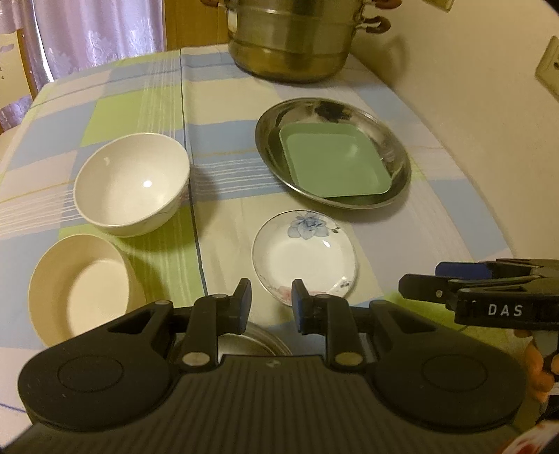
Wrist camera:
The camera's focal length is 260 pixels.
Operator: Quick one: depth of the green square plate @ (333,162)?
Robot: 0.348 m
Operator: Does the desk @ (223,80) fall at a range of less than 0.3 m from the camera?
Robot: no
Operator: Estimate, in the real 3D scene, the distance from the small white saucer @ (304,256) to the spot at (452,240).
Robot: 0.223 m
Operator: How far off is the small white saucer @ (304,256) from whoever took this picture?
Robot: 0.269 m
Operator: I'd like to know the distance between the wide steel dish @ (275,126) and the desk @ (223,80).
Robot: 0.197 m
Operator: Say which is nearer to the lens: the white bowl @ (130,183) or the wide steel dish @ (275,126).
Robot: the white bowl
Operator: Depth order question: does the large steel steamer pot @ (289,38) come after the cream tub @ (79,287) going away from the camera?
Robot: yes
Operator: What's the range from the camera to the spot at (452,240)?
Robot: 0.305 m
